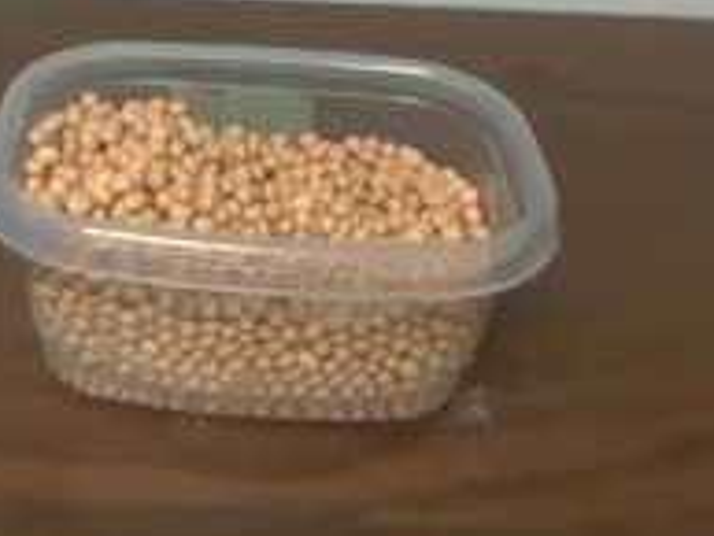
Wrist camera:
Estimate, in the real 3D scene, the distance from the surface at (460,120) to the surface at (649,434). Roughly is fine. Reply in plain English. Answer: The Euclidean distance from the surface at (460,120) to the surface at (649,434) measures 11 cm.
Estimate, in the real 3D scene, the distance from the surface at (656,286) to the surface at (382,190). Roughly is fine. Reply in plain English. Answer: The Euclidean distance from the surface at (656,286) to the surface at (382,190) measures 12 cm.
Estimate, in the real 3D scene, the distance from the surface at (220,149) to the surface at (419,197). Roughly is fine. Reply in plain English. Answer: The Euclidean distance from the surface at (220,149) to the surface at (419,197) measures 6 cm.
I'm checking: the surface at (220,149) further than 20 cm from the camera? Reply YES or NO. Answer: YES
I'd like the distance from the camera to the surface at (649,434). Roughly is fine. Reply in plain English. Answer: The camera sees the surface at (649,434) at a depth of 38 cm.
Quick one: depth of the surface at (419,197)? Roughly is fine. Reply in plain English. Answer: The distance between the lens and the surface at (419,197) is 37 cm.
Tell me which of the surface at (656,286) and the surface at (382,190) sits nearer to the lens. Reply in plain English. Answer: Looking at the surface at (656,286) and the surface at (382,190), the camera sits closer to the surface at (382,190).
which is nearer, the surface at (460,120) or the surface at (257,297)
Reply in plain English. Answer: Comparing the surface at (460,120) with the surface at (257,297), the nearer to the camera is the surface at (257,297).
